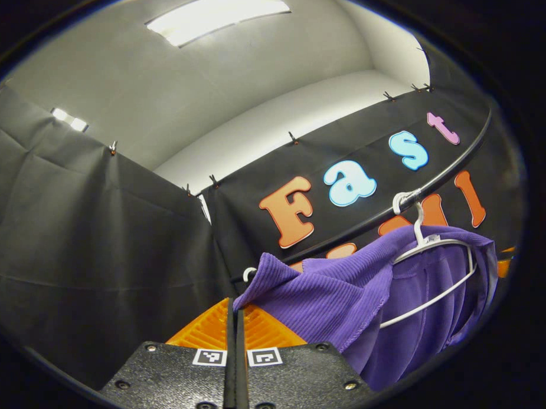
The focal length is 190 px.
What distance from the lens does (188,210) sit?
869mm

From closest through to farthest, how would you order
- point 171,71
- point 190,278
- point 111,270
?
point 111,270 → point 190,278 → point 171,71

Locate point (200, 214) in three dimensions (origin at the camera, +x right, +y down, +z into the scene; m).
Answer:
(-0.395, 0.064, 0.976)

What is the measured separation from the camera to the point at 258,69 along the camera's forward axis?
1.42 metres

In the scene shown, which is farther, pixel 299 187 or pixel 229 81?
pixel 229 81

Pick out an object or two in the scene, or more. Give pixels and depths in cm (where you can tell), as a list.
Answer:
- purple garment [332, 295]
- black cloth wall [95, 242]: 28.8 cm
- dark rail [377, 217]
- white hanger [420, 249]

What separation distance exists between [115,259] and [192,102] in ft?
5.86

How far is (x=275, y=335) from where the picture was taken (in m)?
0.08

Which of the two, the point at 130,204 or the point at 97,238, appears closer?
the point at 97,238

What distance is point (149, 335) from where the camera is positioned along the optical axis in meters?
0.27

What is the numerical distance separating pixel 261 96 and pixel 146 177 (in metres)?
1.77

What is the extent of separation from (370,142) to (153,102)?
175.6cm

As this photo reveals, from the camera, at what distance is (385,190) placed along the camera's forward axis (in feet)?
2.41

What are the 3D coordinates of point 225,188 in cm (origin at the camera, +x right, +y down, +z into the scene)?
(-28.6, -11.3, 110.8)

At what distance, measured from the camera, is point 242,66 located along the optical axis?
1.31m

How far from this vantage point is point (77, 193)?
0.28 m

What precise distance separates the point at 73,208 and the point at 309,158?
40.14 inches

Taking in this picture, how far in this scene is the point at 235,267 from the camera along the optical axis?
85.5 centimetres
